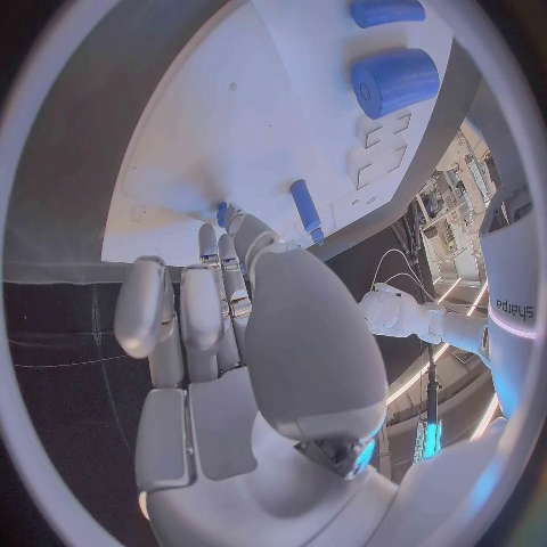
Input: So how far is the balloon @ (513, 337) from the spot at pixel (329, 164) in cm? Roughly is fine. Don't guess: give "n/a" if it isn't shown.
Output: n/a
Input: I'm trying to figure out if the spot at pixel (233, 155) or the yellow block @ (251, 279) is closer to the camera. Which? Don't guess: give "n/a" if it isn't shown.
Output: n/a
Input: Length of the straight line joining the spot at pixel (197, 119) and the spot at pixel (198, 188) in cm? Roughly is fine.
Output: 5cm
Input: nearer the camera? the spot at pixel (348, 144) or the spot at pixel (218, 137)
Output: The spot at pixel (218, 137)
